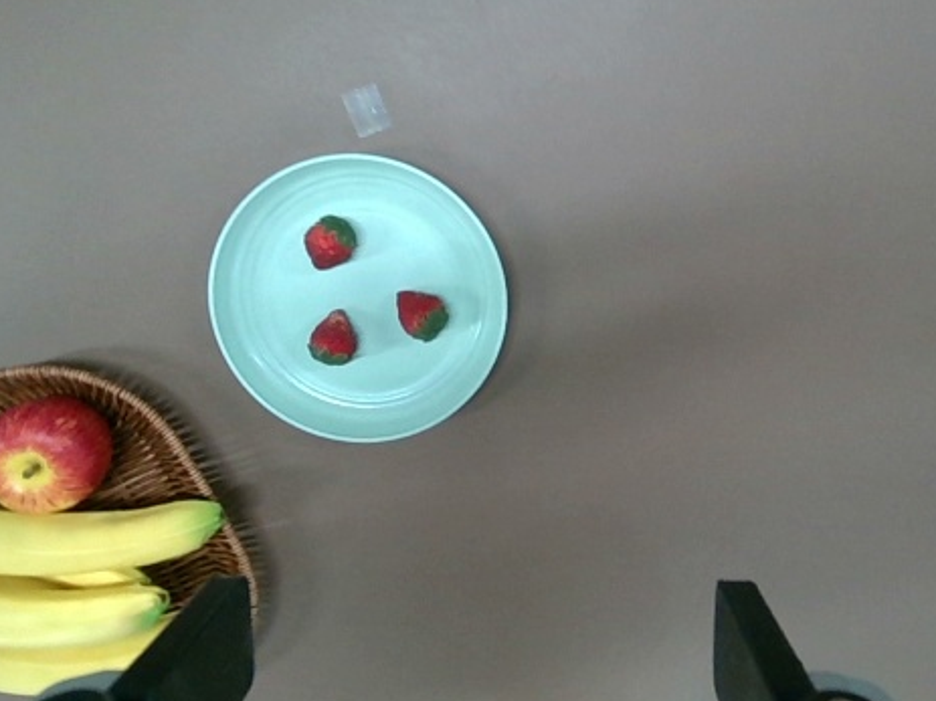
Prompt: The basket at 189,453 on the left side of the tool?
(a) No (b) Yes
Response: b

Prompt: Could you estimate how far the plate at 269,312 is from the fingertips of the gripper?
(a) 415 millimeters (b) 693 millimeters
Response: a

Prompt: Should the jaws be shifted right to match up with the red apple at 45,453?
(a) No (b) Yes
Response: a

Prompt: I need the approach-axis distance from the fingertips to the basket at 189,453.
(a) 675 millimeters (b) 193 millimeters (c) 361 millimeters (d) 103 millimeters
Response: c

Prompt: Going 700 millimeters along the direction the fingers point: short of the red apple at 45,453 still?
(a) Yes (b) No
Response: b

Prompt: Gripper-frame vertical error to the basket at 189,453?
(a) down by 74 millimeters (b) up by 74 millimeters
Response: a

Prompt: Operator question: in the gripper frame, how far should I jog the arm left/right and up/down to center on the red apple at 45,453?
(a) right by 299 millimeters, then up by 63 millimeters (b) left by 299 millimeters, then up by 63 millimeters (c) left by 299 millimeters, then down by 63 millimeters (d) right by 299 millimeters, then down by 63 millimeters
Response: c

